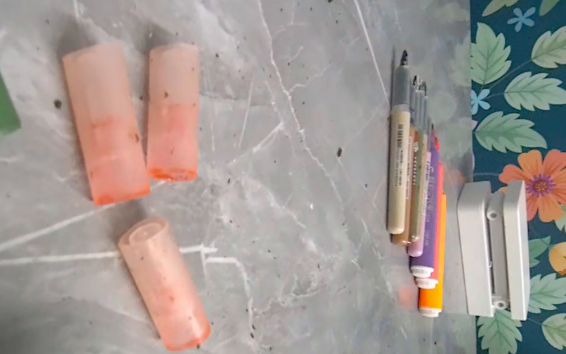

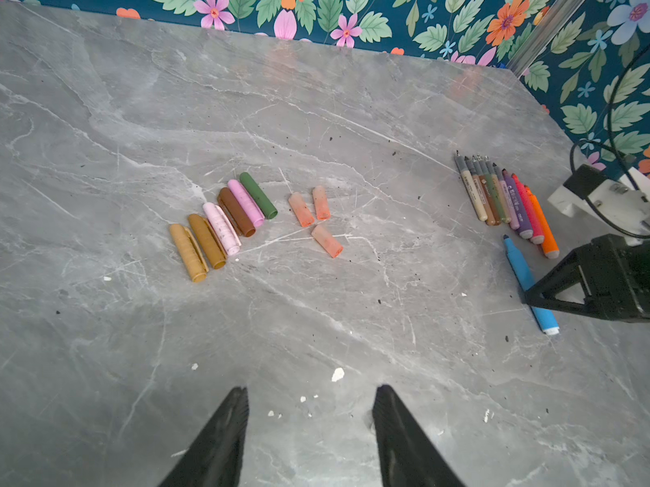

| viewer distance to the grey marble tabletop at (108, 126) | 0.299 m |
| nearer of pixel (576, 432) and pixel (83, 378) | Pixel (83, 378) |
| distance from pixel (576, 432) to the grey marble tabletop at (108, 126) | 0.579 m |
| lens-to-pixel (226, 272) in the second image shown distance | 0.257 m |
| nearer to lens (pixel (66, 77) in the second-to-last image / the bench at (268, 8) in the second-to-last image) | Pixel (66, 77) in the second-to-last image |
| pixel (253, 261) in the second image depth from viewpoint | 0.270 m |
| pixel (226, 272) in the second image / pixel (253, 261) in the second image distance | 0.028 m |
